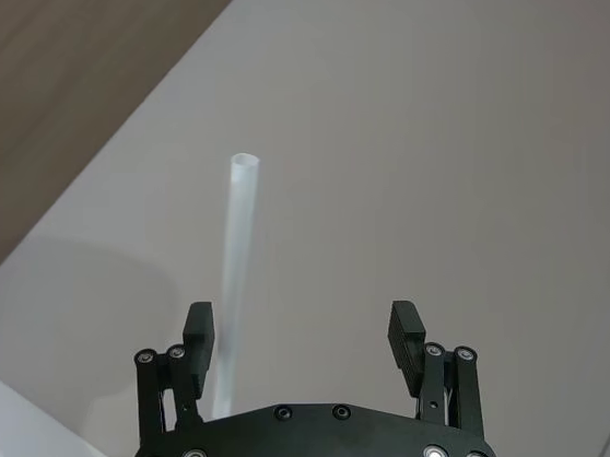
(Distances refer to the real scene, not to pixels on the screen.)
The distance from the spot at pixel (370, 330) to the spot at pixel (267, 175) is 0.30 metres.
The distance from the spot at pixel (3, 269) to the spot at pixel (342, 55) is 0.62 metres.
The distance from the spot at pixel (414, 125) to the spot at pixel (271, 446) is 0.68 metres.
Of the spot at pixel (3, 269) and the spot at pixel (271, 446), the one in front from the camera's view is the spot at pixel (271, 446).
